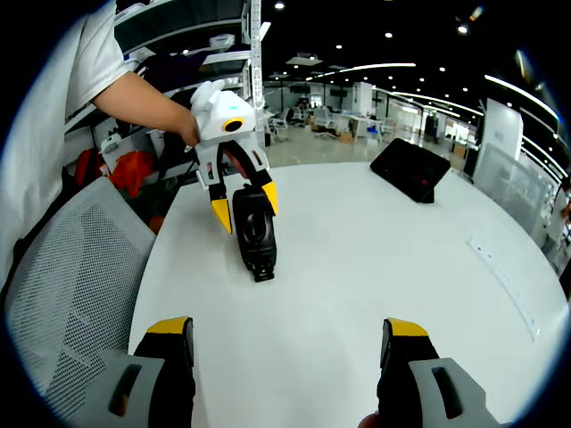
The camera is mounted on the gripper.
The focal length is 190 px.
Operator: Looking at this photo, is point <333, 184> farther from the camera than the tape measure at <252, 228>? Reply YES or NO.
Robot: YES
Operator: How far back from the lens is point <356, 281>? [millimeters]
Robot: 216 mm
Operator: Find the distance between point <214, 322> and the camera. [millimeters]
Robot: 174 mm
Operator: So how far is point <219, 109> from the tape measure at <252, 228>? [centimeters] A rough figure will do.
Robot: 15 cm
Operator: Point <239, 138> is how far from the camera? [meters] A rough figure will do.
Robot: 0.24 m
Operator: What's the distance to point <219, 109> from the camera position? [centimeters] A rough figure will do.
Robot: 18 cm
